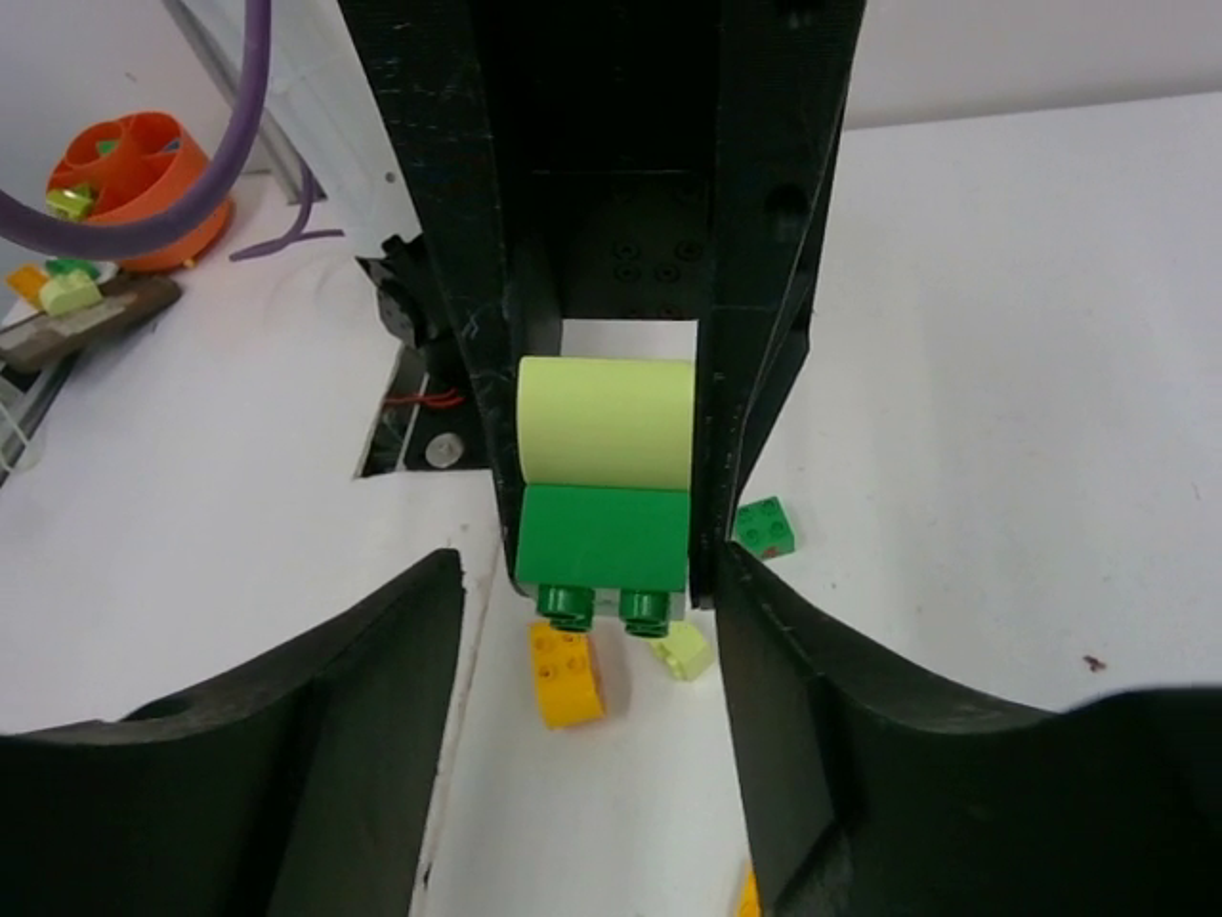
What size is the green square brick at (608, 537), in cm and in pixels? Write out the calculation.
Physical size ≈ 3.2 cm
Endpoints: (520, 533), (685, 542)
Size in pixels = √((685 − 520)² + (542 − 533)²) = 165 px
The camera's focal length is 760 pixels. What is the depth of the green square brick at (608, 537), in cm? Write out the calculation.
Distance from the camera = focal length × physical size / size in pixels = 760 × 3.2 / 165 = 14.7 cm
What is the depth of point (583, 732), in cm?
42.8
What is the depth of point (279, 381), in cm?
65.2
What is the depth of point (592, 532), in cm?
14.4
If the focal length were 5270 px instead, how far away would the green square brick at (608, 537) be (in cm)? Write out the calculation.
Distance from the camera = focal length × physical size / size in pixels = 5270 × 3.2 / 165 = 102.2 cm
